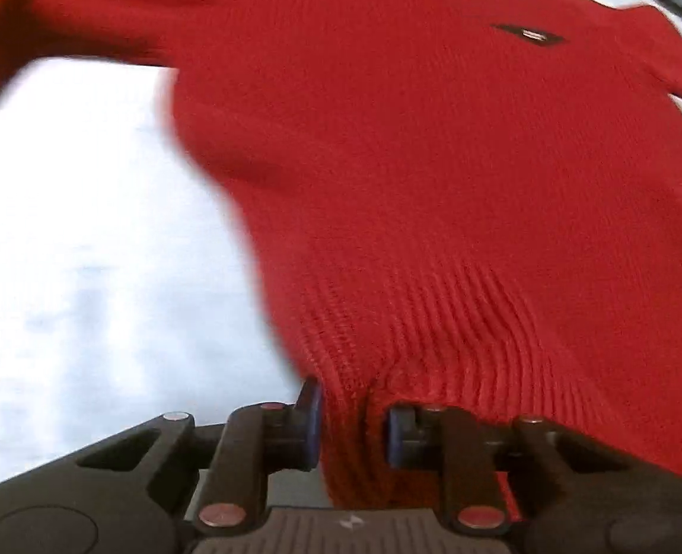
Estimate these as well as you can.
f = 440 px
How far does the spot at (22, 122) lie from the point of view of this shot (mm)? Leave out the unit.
309
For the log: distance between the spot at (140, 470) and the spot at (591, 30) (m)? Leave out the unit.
0.502
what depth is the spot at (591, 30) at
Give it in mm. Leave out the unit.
354
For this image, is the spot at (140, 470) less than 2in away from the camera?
no
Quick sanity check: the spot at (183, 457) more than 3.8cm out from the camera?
yes
